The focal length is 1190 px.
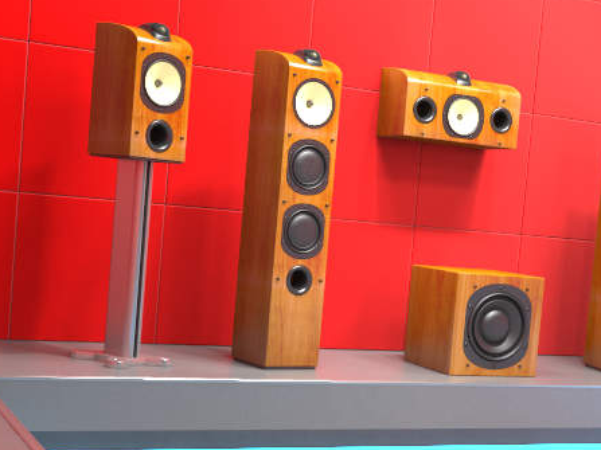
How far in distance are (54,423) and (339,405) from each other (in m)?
0.87

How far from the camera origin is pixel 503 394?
3.96 m

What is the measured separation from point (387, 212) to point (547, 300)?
84 cm

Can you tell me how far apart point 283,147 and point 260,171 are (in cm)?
15

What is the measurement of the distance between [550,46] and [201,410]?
2.27 m

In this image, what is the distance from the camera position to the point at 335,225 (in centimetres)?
456

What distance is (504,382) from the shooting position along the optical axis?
13.2 feet

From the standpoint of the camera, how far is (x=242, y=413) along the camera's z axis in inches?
142

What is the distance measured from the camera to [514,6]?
481 centimetres

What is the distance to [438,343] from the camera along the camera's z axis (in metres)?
4.16

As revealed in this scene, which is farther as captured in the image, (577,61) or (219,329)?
(577,61)

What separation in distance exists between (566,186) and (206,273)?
1.60 metres

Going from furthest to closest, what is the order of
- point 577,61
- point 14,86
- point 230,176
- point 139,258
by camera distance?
1. point 577,61
2. point 230,176
3. point 14,86
4. point 139,258

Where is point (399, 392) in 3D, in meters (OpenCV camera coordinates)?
(0.32, 0.54, 3.81)

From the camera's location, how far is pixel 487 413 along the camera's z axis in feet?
12.9

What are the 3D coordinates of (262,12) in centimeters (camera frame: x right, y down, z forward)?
(-13, -77, 441)

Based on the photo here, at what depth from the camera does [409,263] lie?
4.69 m

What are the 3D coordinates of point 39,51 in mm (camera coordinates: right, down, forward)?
(-861, -573, 4126)

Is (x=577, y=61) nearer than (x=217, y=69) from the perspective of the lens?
No

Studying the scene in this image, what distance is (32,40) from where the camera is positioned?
13.5 ft

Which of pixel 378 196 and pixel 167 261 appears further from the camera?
pixel 378 196

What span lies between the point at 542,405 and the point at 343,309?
0.92 metres

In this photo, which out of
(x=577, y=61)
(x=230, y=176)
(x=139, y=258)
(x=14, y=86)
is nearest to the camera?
(x=139, y=258)
